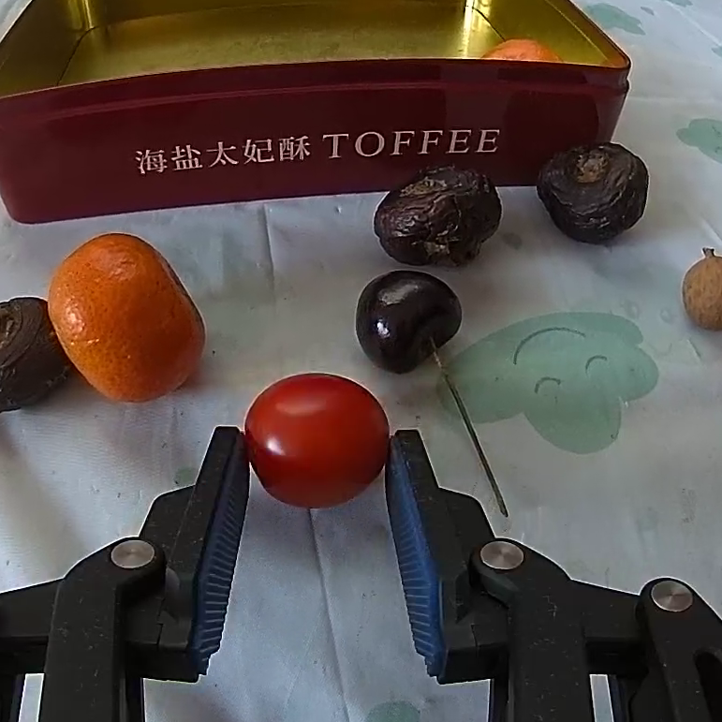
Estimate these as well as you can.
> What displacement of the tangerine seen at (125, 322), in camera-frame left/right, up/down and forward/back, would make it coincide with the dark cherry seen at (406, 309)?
right 0.065 metres, up 0.002 metres, forward 0.020 metres
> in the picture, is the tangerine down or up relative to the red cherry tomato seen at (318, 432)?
up
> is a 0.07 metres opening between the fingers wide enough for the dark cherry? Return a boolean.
true
